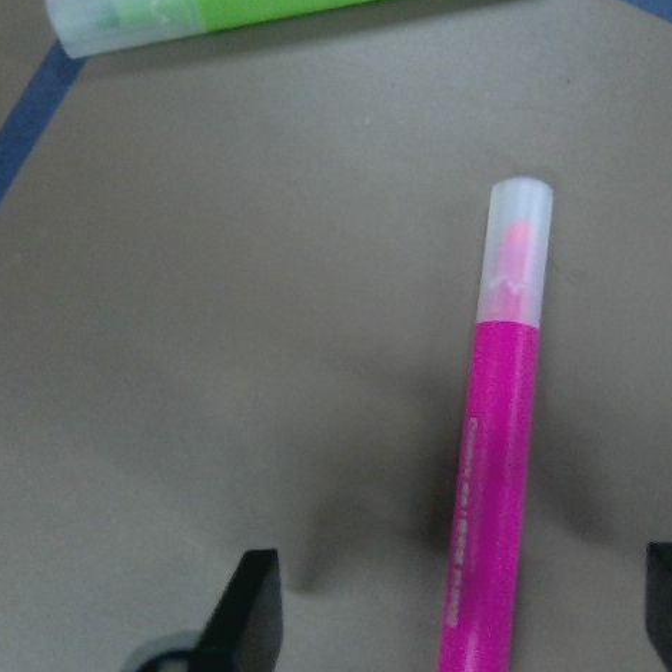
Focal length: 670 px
Aligning the claw with the pink pen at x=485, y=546 in the gripper's own frame takes 0.5 cm right and 0.9 cm up.
